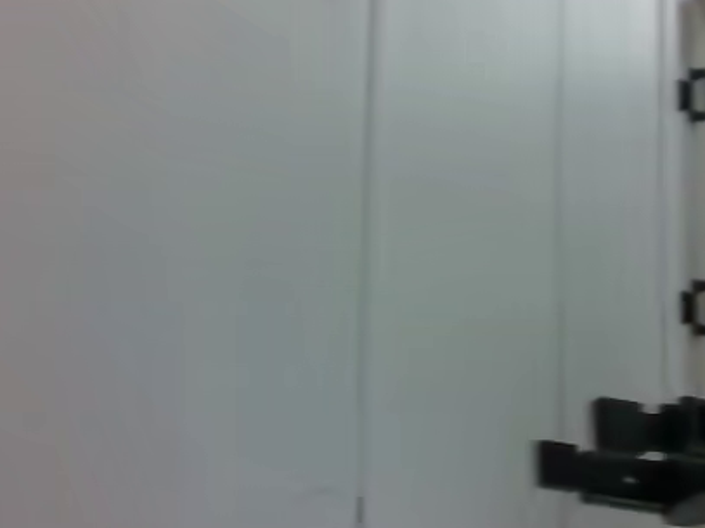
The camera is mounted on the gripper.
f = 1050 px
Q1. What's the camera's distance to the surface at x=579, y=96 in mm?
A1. 957

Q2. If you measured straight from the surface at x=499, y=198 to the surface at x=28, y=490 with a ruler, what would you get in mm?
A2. 470

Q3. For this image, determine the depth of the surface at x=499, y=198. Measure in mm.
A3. 785

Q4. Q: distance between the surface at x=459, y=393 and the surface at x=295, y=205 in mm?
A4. 235

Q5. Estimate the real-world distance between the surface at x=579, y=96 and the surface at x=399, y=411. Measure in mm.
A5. 435

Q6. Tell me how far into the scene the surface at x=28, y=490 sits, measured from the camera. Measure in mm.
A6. 398

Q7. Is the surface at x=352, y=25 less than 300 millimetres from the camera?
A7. no

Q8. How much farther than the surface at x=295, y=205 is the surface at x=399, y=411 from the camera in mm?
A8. 98

